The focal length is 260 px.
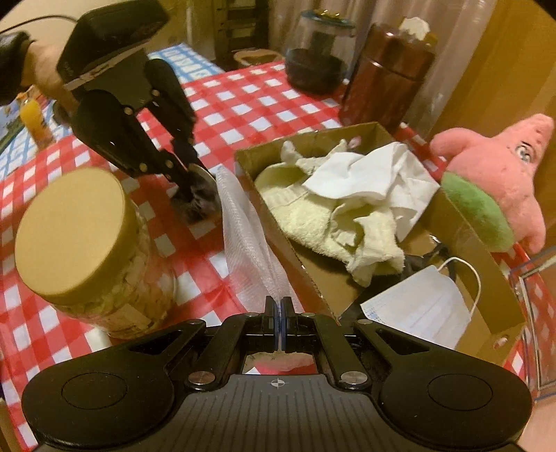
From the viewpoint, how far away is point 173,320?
228 mm

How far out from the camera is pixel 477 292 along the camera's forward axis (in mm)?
259

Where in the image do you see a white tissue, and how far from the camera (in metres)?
[375,174], 0.238 metres

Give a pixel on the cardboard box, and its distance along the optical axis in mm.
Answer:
[466,240], 261 mm

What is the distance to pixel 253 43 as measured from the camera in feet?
5.776

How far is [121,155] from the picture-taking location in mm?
170

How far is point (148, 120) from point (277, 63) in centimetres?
33.6

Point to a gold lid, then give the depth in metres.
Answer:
(73, 233), 0.115 metres

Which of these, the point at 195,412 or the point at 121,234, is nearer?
the point at 195,412

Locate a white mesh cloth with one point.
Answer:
(247, 223)

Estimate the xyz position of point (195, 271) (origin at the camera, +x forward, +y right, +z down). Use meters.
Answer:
(0.257, -0.084, 0.031)

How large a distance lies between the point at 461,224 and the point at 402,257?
134mm

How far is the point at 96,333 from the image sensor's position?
0.204m

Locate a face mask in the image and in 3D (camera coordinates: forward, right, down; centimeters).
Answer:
[420, 309], at (19.4, 12.3, 5.9)

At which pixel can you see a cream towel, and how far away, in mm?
(313, 216), 260 mm

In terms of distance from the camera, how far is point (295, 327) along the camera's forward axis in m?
0.098

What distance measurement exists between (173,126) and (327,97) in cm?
35.3

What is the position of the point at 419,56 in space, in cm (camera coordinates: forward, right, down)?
(25.5, 19.8, -25.8)

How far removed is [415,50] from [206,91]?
36.2 cm

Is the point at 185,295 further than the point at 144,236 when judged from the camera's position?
Yes

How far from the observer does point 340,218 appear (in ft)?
0.834

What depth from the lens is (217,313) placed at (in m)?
0.236
